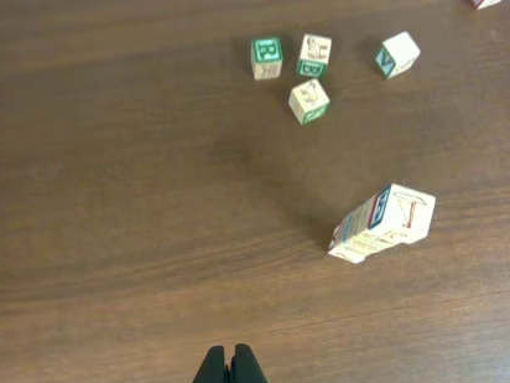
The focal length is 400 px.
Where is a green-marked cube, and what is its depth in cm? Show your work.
Location: (266, 48)
Edges: (267, 39), (267, 78)
Apparent size = 78 - 39 = 39 px
Physical size: about 4.1 cm
Distance = focal length * physical size / apparent size = 400 * 4.1 / 39 = 42.1 cm
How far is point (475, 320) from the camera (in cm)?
39.6
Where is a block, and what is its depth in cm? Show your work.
Location: (399, 53)
Edges: (389, 38), (405, 69)
Apparent size = sqrt((405 - 389)^2 + (69 - 38)^2) = 35 px
Physical size: about 3.7 cm
Distance = focal length * physical size / apparent size = 400 * 3.7 / 35 = 42.3 cm
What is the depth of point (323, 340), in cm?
39.5
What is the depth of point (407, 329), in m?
0.40
